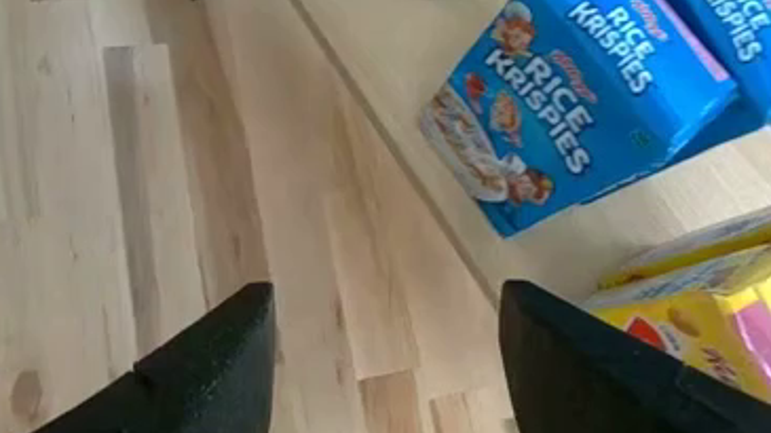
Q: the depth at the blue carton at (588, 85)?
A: It's about 22.9 centimeters away.
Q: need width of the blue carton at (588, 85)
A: Approximately 7.3 centimeters.
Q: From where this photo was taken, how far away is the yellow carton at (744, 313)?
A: About 20.4 centimeters.
